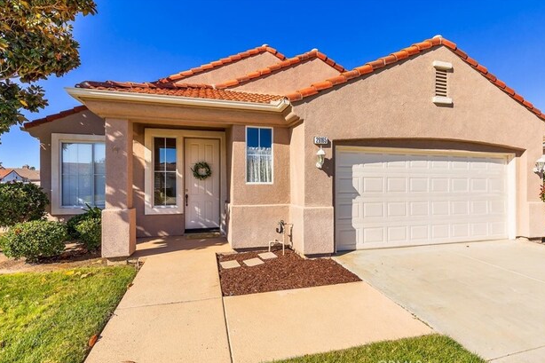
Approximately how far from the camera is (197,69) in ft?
30.4

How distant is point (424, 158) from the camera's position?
7.67m

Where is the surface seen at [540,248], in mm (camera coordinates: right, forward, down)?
(7596, 7310, 1915)

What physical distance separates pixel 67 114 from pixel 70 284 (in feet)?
20.3

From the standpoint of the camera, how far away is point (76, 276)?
5.12 meters

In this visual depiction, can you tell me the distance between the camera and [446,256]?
21.8ft

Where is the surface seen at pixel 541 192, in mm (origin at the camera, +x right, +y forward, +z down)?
(8690, 8326, 344)

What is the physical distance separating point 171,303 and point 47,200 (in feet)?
22.1

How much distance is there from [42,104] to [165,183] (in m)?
3.54

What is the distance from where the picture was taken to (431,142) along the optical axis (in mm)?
7583

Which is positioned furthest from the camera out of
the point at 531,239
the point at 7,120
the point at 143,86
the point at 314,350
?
the point at 531,239

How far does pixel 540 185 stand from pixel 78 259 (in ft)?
44.8

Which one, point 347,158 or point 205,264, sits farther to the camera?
point 347,158

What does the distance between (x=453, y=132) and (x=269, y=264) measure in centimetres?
648

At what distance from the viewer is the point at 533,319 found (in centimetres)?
366

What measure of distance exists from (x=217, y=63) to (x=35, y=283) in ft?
26.8

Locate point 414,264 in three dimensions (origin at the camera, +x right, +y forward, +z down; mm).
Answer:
(3319, 5996, 1924)

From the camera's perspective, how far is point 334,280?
4949 mm

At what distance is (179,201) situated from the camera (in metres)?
8.38

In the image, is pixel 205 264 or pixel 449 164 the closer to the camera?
pixel 205 264

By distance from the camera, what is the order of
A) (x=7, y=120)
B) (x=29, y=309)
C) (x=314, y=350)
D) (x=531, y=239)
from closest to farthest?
(x=314, y=350) → (x=29, y=309) → (x=7, y=120) → (x=531, y=239)

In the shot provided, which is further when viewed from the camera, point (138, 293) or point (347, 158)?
point (347, 158)

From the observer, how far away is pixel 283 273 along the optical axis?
5262 millimetres
